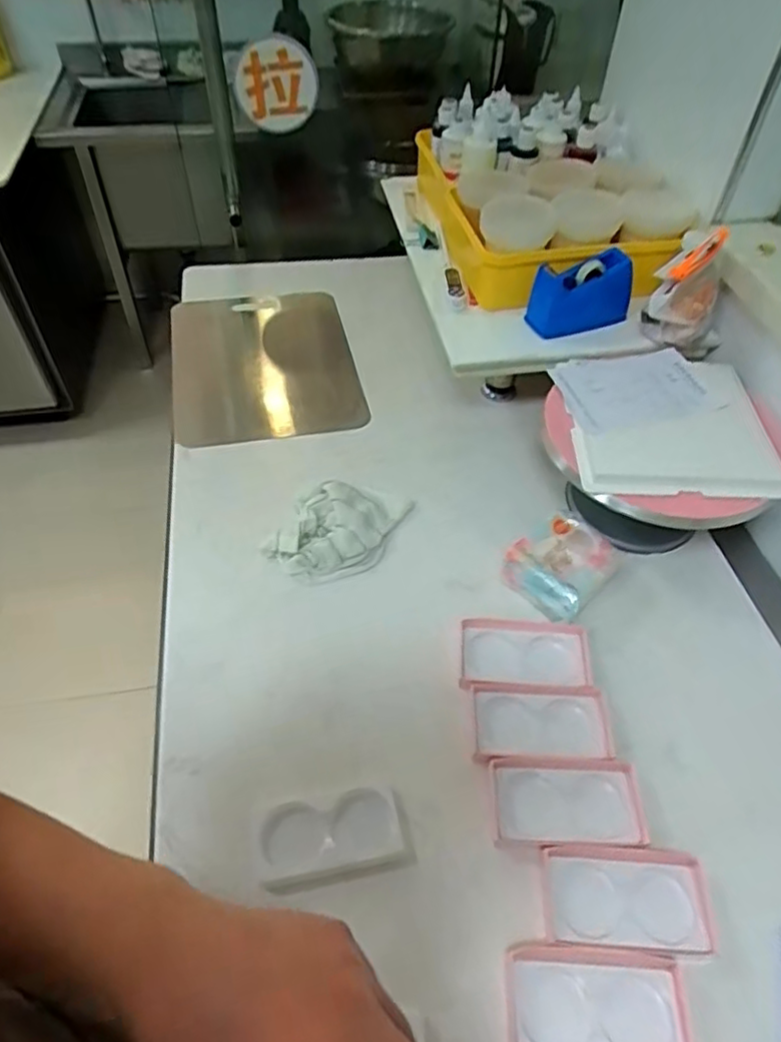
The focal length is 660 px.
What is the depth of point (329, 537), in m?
0.833
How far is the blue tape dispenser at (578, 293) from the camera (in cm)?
90.7
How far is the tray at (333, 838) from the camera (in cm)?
61.7
